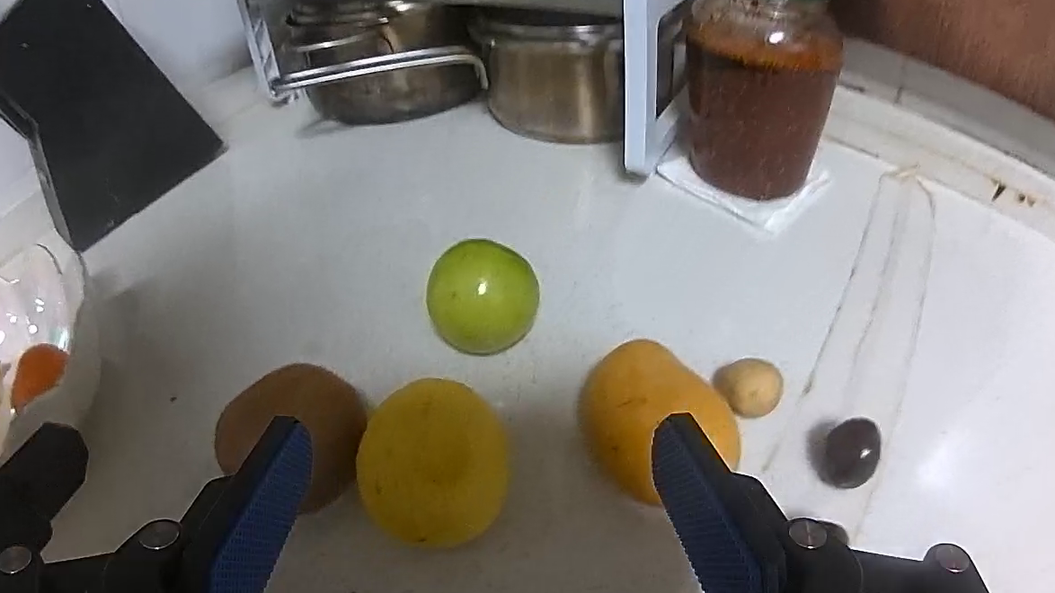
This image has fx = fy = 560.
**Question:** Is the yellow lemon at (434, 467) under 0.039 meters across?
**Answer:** no

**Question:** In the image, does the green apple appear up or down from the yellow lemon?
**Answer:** up

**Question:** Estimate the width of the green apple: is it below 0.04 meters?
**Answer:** no

